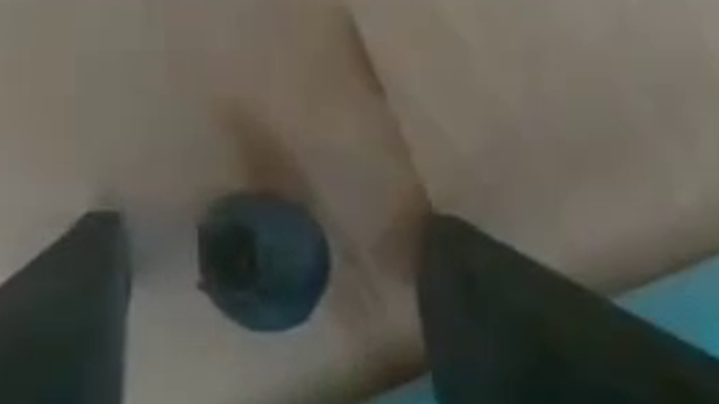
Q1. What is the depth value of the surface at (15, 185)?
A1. 9.7 centimetres

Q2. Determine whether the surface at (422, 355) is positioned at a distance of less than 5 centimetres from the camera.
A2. no

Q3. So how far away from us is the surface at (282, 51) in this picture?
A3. 9.5 centimetres

